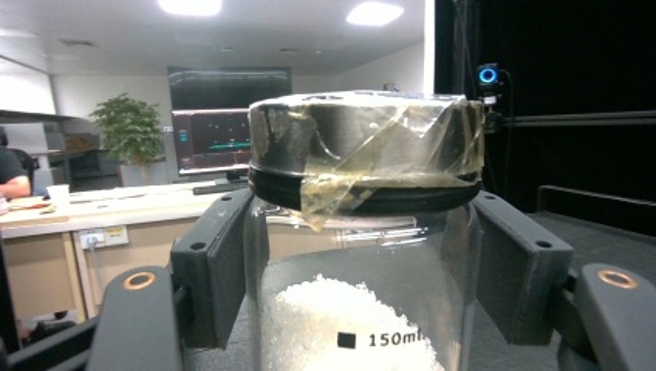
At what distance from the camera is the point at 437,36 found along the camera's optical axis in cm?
121.3

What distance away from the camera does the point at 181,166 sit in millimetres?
1625

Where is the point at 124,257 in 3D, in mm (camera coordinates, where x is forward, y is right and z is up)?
(1296, -790, -277)

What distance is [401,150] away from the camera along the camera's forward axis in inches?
2.61

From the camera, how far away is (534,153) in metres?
1.117

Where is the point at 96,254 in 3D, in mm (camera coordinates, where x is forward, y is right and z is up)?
(1271, -882, -260)

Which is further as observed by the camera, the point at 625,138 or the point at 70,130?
the point at 70,130

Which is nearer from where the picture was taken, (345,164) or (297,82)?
(345,164)

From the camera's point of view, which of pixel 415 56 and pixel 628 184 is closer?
pixel 628 184

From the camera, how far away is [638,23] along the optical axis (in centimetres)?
83.8

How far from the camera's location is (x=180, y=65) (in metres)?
4.758

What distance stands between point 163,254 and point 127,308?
1.431 meters

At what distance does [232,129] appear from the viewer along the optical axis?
167.4 centimetres

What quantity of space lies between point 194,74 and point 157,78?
31.21 inches

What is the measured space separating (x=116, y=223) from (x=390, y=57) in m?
4.131

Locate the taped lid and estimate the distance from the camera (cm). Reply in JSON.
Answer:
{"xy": [364, 146], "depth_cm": 6.6}

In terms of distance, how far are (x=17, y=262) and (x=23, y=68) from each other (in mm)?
4865

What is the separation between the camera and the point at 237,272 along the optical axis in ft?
0.290
